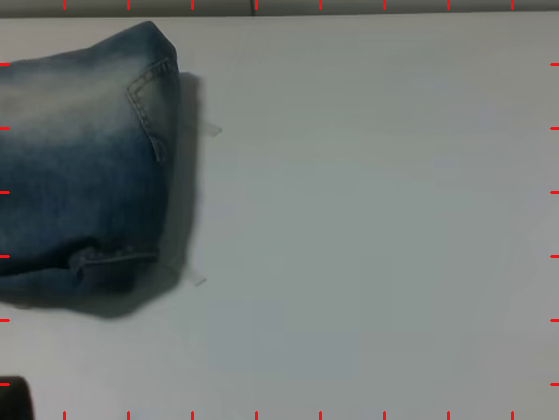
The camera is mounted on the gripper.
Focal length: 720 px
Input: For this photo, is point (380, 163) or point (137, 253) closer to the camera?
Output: point (137, 253)
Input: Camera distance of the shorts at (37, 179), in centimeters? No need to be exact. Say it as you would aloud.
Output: forty-eight centimetres
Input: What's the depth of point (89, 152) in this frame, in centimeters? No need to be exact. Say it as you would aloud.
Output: fifty centimetres
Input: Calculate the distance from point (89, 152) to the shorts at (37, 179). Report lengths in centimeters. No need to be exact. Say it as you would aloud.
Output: four centimetres
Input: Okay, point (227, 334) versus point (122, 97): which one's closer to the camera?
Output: point (227, 334)
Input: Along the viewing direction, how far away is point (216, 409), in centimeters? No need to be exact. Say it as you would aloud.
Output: forty-one centimetres
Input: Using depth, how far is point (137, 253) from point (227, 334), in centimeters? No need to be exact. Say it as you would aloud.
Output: eight centimetres
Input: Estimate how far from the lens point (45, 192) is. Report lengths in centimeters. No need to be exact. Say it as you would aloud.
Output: forty-seven centimetres
